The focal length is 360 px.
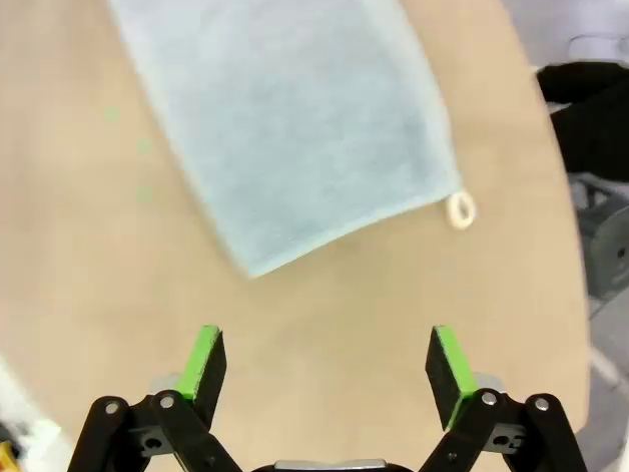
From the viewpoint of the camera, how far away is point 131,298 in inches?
10.56

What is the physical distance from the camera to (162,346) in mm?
280

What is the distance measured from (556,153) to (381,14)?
0.181m

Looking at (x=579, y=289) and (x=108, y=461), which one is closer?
(x=108, y=461)

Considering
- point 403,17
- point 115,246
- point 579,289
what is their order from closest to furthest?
point 403,17, point 115,246, point 579,289

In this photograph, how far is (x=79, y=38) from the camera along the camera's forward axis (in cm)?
21.0

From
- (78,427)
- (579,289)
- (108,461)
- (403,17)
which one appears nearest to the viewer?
(108,461)

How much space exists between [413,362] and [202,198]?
216 mm

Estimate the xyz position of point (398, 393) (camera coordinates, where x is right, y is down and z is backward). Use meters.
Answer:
(0.075, 0.141, -0.298)

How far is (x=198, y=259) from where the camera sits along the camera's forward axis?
0.857 feet

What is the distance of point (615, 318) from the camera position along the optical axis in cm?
131.5

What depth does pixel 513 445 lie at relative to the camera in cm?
8.5

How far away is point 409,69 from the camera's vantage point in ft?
0.756

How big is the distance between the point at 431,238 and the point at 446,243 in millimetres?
13

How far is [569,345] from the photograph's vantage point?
297mm

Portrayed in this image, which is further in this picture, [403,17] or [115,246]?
[115,246]

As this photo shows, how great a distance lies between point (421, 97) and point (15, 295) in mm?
402

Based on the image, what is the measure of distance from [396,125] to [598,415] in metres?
2.314

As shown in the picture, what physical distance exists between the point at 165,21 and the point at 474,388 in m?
0.278

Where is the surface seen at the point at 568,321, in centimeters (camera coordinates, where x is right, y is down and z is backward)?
(25.1, 8.3, -29.0)

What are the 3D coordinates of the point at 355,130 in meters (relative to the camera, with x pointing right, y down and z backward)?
(0.028, -0.072, -0.240)

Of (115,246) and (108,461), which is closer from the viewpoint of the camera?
(108,461)

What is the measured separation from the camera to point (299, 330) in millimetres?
279
